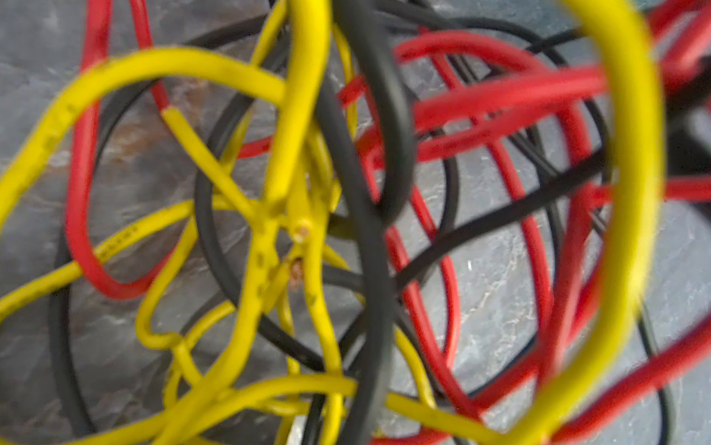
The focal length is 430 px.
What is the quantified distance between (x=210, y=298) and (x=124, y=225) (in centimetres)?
2.4

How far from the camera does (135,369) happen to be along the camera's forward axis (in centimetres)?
8.2

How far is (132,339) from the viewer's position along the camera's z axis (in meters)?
0.082

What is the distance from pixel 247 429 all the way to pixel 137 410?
0.027 m

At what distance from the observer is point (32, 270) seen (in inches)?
2.80

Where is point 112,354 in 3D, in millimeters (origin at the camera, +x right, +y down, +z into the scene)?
(-49, 25, 79)

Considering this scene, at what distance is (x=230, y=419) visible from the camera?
0.311 feet

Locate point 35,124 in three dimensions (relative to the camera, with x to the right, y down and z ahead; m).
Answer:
(-0.060, -0.017, 0.073)

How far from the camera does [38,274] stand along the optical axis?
72 mm

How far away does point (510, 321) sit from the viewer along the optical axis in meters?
0.171

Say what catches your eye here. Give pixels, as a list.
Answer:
- cables (136, 60)

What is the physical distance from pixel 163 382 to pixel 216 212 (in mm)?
37

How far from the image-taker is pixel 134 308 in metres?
0.083

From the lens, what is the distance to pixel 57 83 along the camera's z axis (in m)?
0.076
